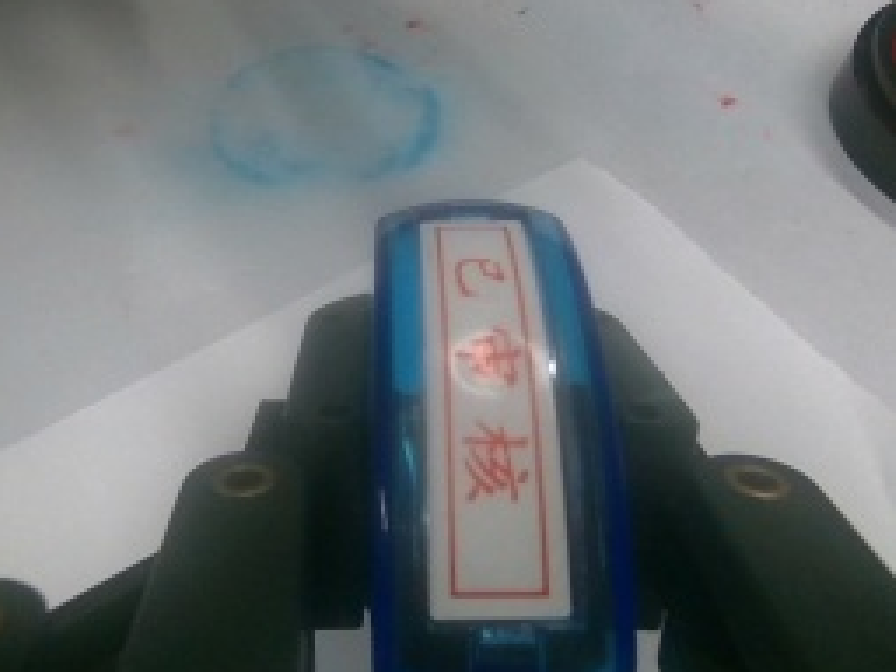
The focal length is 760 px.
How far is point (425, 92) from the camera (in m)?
0.164
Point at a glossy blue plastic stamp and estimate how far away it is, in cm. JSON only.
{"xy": [502, 607], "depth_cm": 7.2}
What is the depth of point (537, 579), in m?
0.073
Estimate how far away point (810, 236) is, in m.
0.140
